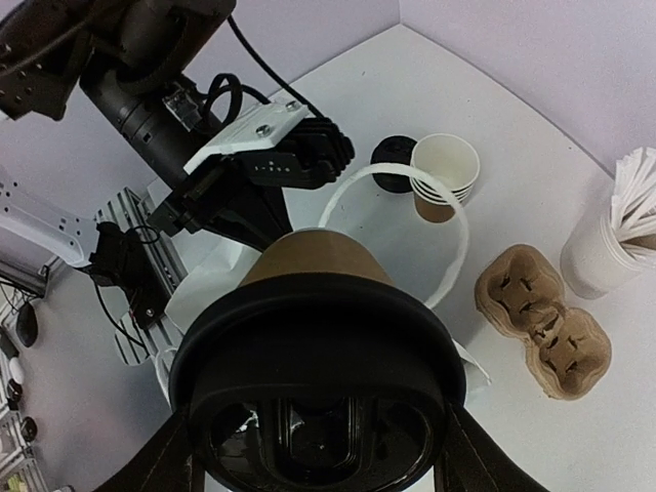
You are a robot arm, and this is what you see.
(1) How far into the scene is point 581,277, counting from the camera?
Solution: 40.2 cm
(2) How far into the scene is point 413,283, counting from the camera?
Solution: 49.5 cm
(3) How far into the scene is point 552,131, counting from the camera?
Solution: 54.4 cm
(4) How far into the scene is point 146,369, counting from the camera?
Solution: 51.3 cm
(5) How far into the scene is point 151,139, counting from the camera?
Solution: 19.6 cm
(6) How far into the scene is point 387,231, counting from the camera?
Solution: 53.4 cm
